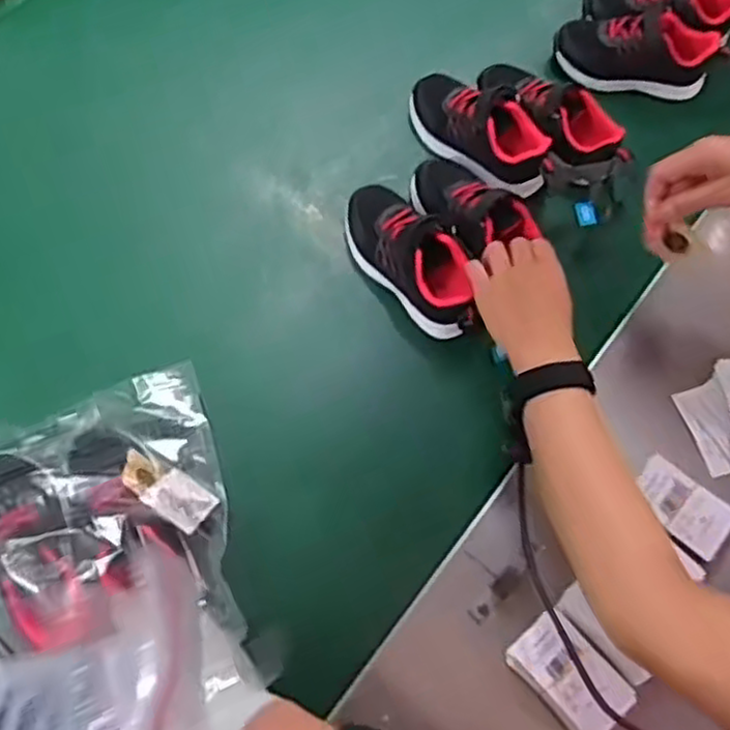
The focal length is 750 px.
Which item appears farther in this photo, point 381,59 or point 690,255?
point 381,59

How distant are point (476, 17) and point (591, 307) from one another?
0.45 m

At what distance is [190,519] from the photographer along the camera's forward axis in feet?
1.96

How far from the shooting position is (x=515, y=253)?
68.6 centimetres

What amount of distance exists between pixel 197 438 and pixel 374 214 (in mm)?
270

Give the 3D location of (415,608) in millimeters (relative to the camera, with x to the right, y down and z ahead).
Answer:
(40, 194, 626)

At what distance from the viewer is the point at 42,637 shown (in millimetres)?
529

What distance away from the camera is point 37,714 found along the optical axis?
48.7 centimetres

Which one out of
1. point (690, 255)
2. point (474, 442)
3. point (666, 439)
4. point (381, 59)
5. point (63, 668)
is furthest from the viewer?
point (381, 59)

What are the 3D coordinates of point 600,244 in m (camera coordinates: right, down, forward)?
(0.244, -0.127, 0.790)

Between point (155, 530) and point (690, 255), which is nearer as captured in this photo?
point (155, 530)

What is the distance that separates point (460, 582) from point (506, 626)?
1.93 inches

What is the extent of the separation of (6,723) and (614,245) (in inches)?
26.41

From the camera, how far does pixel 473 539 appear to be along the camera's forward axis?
637mm

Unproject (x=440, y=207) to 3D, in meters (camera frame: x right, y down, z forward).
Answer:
(0.074, -0.156, 0.735)

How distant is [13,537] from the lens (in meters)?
0.56

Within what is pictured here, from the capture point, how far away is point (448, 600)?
0.63 meters

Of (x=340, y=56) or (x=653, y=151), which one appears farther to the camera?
(x=340, y=56)

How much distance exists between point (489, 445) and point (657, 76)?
45.9 cm

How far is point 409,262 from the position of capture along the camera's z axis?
2.250ft

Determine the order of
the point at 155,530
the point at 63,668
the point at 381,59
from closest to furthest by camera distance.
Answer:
the point at 63,668
the point at 155,530
the point at 381,59

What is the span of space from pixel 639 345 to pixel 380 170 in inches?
13.30

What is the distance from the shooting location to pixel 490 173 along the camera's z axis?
2.541 ft
